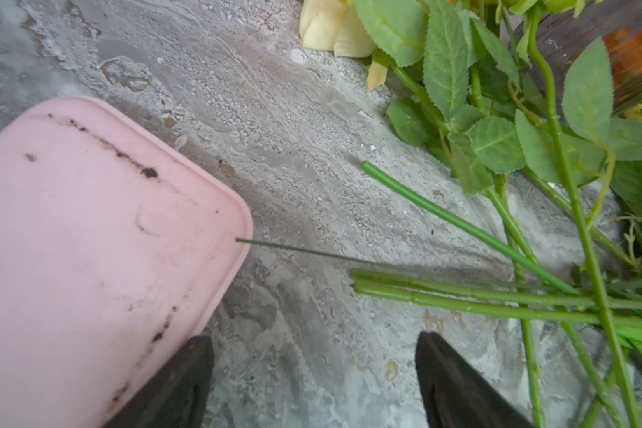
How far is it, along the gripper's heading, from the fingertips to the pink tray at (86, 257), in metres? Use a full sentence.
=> For the fingertips to be even with the pink tray at (86, 257), the arm must advance 0.006 m.
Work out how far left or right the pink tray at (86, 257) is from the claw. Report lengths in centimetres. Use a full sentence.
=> The lateral offset of the pink tray at (86, 257) from the gripper fingertips is 7.1 cm left.
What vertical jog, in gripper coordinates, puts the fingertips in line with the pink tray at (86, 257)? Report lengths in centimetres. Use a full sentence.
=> For the arm to point straight at the pink tray at (86, 257), its up/down shift in the end effector's frame is 3.0 cm up.
